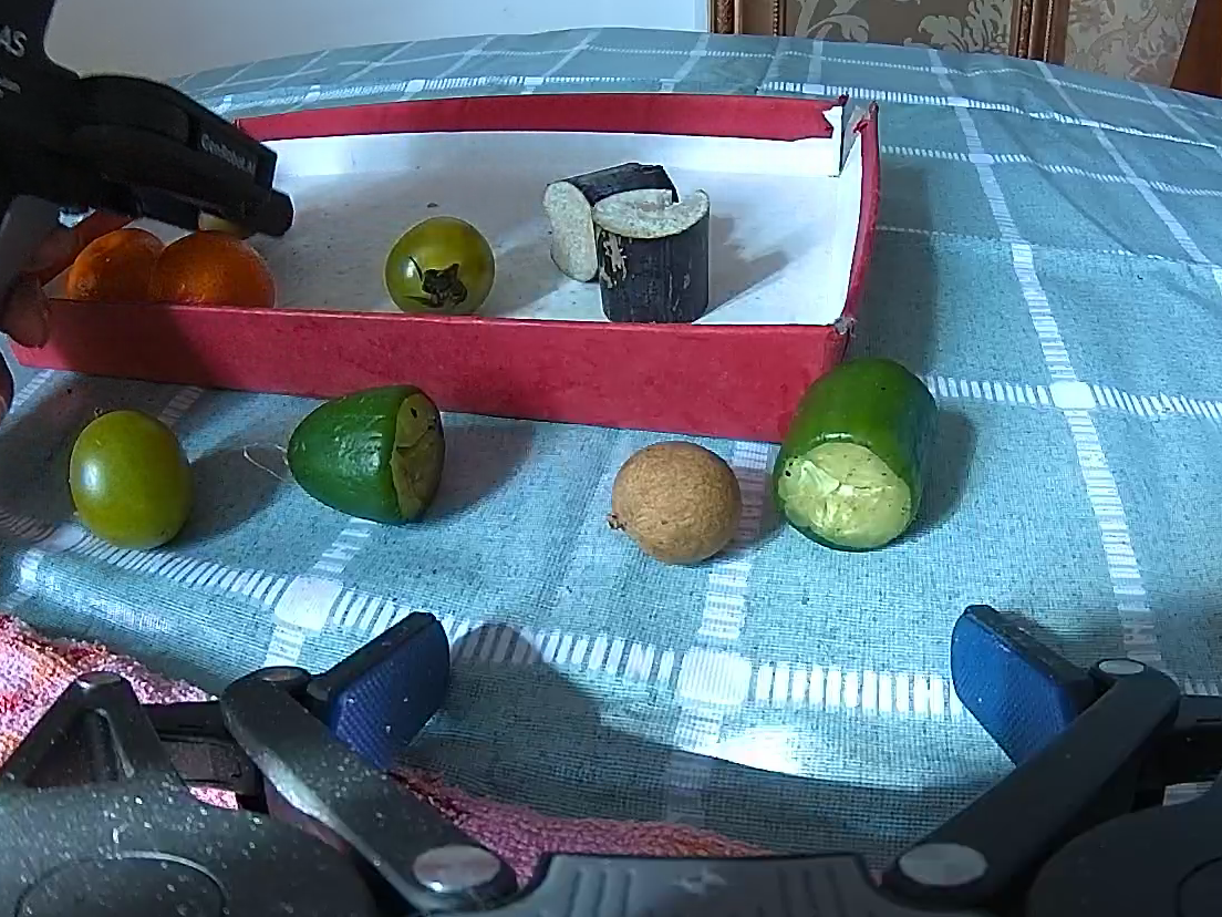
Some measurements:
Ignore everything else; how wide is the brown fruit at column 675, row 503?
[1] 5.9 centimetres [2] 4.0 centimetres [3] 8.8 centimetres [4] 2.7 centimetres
[4] 2.7 centimetres
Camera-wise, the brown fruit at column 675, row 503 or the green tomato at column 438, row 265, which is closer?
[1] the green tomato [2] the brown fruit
[2] the brown fruit
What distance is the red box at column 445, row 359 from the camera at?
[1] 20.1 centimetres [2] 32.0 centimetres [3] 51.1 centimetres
[1] 20.1 centimetres
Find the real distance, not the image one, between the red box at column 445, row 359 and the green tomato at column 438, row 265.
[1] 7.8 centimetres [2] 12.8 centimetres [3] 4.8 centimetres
[3] 4.8 centimetres
